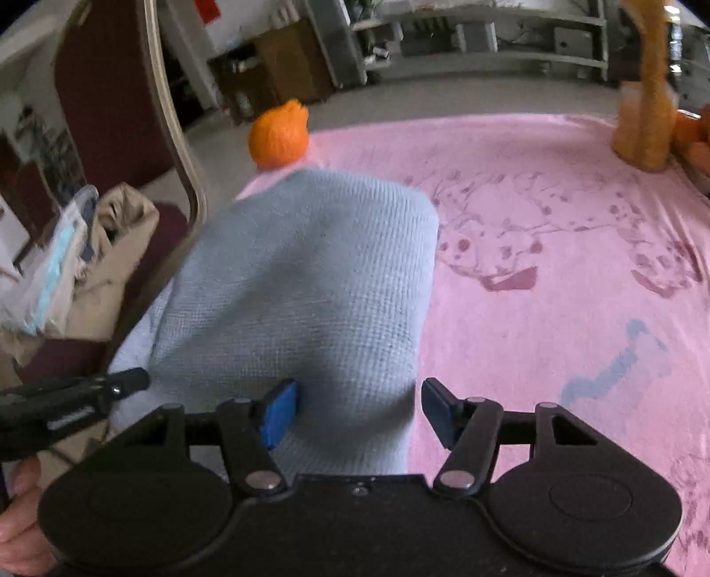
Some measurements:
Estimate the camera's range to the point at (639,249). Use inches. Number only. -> 8.7
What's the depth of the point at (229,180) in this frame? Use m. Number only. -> 1.519
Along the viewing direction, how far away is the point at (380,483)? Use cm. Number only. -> 5.7
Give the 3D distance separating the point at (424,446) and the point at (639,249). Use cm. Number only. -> 26.1
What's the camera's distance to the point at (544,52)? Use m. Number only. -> 1.338
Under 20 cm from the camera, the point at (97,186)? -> no
